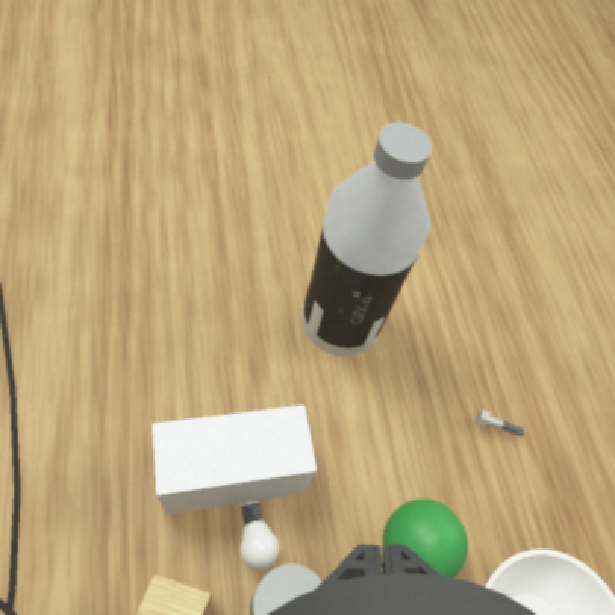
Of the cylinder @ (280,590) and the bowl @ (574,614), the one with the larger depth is the bowl.
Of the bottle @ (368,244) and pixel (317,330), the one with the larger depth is pixel (317,330).
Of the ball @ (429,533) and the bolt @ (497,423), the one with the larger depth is the bolt.
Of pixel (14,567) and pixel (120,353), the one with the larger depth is pixel (120,353).
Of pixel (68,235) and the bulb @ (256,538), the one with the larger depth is pixel (68,235).
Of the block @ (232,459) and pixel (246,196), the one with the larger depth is pixel (246,196).
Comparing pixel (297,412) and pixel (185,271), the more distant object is pixel (185,271).
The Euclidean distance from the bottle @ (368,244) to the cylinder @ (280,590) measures 208 mm.
